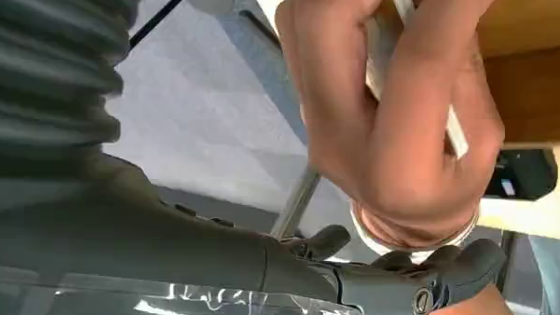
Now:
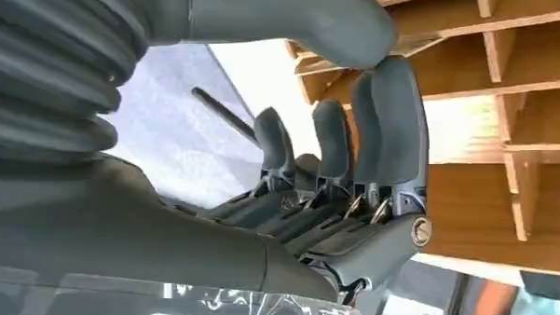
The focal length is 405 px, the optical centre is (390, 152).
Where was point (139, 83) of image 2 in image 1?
[167, 80]
